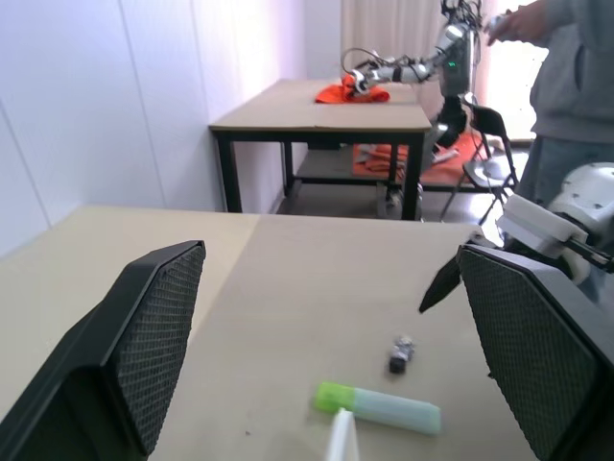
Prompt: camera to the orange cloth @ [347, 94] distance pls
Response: 137.5 cm

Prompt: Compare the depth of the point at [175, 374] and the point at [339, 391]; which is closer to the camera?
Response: The point at [175, 374]

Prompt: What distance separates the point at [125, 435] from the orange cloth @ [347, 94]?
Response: 142.9 cm

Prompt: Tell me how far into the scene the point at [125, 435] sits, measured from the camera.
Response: 6.4 cm

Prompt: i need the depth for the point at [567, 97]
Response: 92.6 cm

